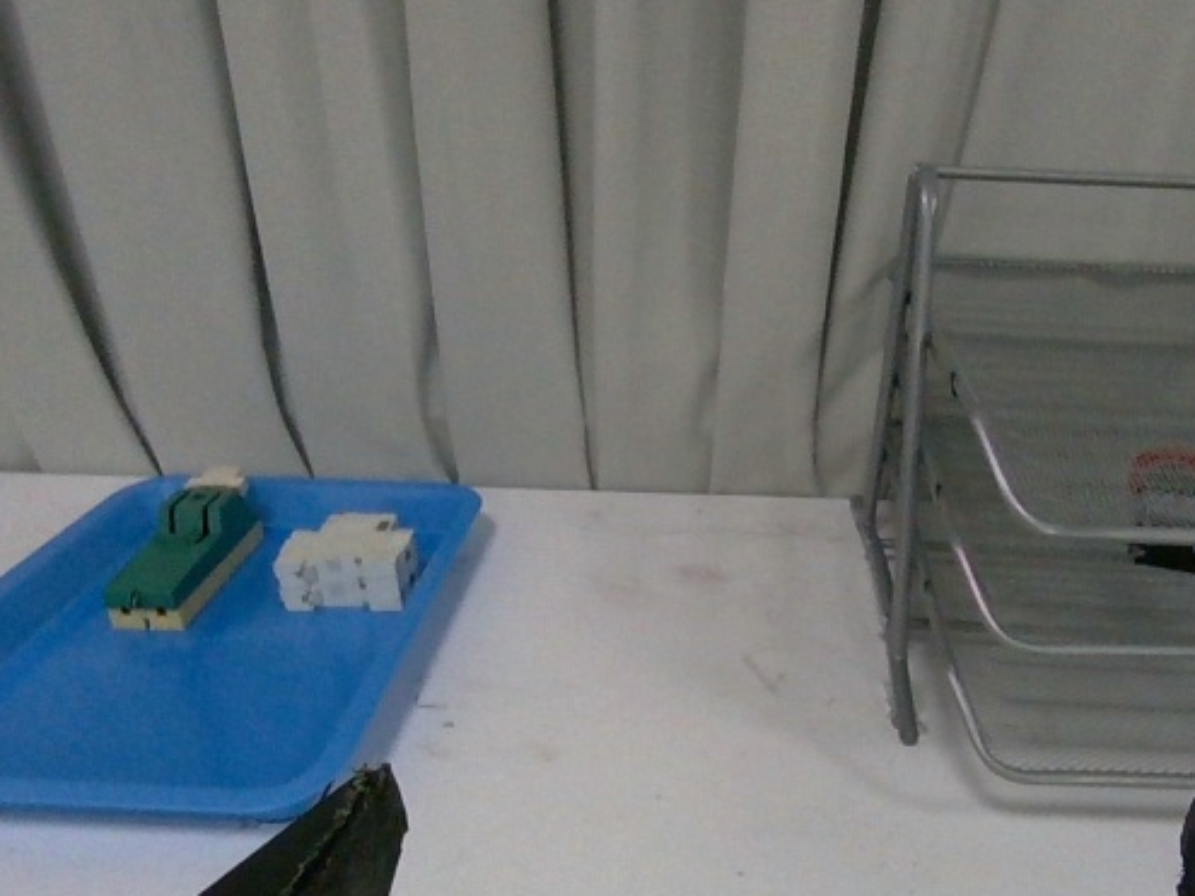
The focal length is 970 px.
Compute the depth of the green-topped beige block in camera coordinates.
61.3 centimeters
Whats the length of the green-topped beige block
12.0 centimeters
